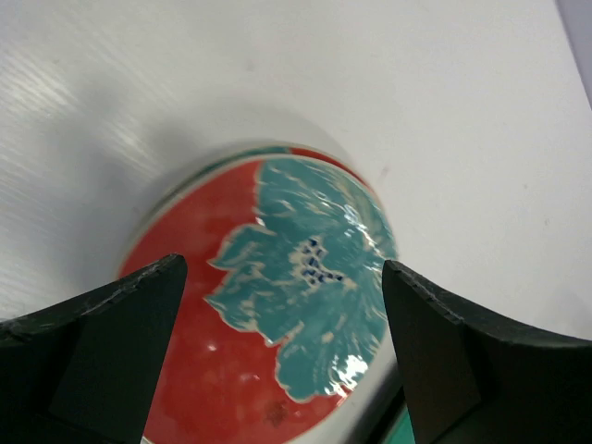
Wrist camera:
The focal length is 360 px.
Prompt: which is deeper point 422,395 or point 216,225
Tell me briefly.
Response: Point 216,225 is farther.

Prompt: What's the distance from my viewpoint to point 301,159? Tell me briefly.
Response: Maybe 0.227 metres.

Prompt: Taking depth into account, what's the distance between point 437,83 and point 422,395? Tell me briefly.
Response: About 0.279 metres.

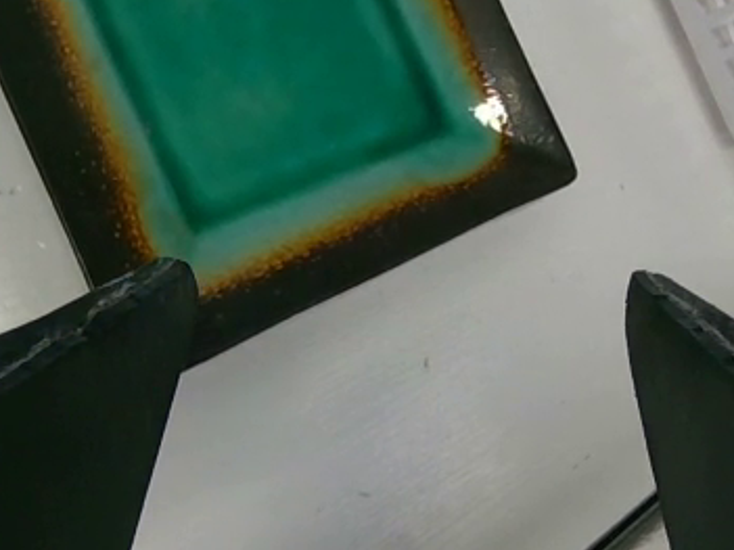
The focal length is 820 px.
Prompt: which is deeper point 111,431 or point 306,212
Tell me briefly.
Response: Point 306,212 is farther.

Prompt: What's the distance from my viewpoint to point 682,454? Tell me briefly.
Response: Maybe 0.113 metres.

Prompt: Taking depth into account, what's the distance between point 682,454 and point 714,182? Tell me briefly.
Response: About 0.364 metres.

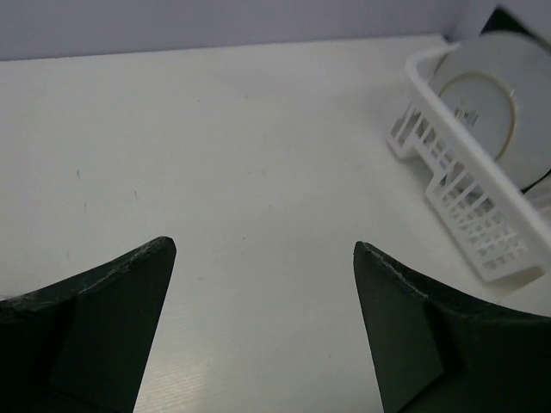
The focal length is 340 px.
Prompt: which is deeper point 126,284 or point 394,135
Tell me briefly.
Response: Point 394,135 is farther.

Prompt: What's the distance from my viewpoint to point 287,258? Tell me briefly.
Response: Maybe 0.441 metres.

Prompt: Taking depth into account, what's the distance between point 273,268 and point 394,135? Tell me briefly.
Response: About 0.306 metres.

